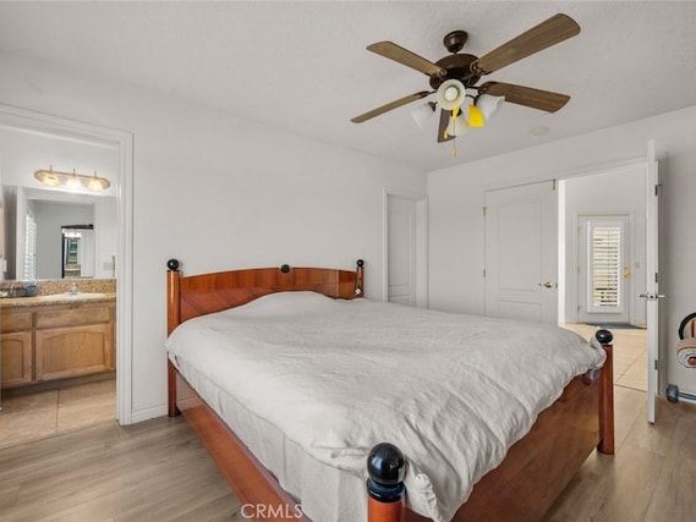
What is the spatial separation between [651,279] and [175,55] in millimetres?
3614

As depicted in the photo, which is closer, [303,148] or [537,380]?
[537,380]

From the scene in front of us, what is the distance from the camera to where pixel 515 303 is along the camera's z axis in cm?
388

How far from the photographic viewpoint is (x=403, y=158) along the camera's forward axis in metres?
4.04

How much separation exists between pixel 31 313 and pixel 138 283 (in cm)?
141

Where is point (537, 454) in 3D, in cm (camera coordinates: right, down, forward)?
(77, 78, 136)

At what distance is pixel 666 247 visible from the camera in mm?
2897

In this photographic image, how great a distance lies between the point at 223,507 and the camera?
1582mm

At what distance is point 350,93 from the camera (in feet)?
8.07

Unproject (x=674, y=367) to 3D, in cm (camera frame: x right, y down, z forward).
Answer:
(276, 90, 284)

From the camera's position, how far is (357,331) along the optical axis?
79.2 inches

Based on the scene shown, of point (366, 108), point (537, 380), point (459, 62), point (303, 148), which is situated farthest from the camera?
point (303, 148)

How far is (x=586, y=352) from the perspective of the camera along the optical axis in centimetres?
178

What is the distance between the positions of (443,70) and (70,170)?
153 inches

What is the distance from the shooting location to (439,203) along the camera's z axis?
454 centimetres

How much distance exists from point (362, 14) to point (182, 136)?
5.44ft

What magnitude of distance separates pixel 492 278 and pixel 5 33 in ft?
14.9

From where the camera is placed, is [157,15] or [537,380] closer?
[537,380]

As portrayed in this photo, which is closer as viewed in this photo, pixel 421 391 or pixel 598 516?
pixel 421 391

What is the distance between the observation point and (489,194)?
4.06 m

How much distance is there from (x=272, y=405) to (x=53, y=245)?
3.84m

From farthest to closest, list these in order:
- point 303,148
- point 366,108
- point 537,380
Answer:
point 303,148 → point 366,108 → point 537,380

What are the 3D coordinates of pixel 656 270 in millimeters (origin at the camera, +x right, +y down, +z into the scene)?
(2256, 70, 2459)
